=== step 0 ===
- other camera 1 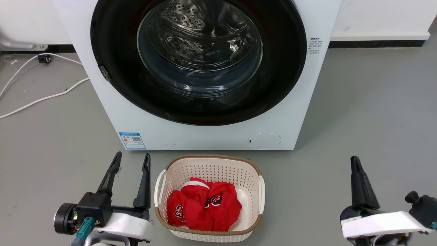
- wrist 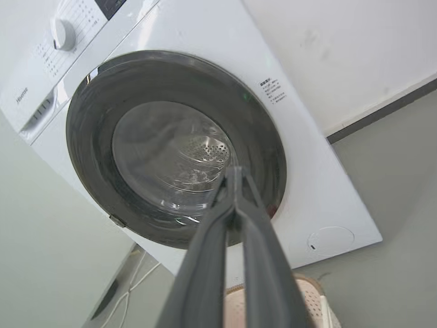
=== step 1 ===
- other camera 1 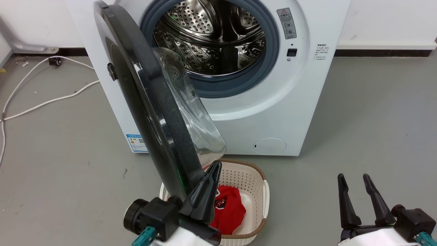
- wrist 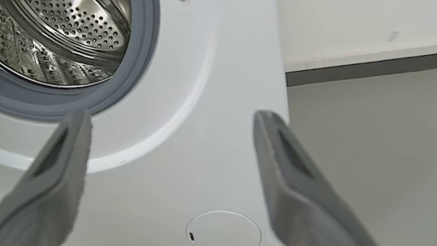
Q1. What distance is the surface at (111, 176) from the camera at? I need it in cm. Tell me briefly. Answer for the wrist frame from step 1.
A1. The depth at the surface at (111, 176) is 58.3 centimetres.

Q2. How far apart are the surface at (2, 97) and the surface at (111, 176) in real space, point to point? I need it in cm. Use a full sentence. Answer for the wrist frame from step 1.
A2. The estimated distance from the surface at (111, 176) to the surface at (2, 97) is 19.4 centimetres.

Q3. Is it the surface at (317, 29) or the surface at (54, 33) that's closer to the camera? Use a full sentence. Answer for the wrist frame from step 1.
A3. The surface at (317, 29) and the surface at (54, 33) differ in depth, and the closer of them is the surface at (54, 33).

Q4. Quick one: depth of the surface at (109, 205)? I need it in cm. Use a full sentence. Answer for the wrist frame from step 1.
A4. From the lens, the surface at (109, 205) is about 61.5 centimetres away.

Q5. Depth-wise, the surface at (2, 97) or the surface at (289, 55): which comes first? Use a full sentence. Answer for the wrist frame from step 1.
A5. Of the surface at (2, 97) and the surface at (289, 55), the lower depth value goes to the surface at (2, 97).

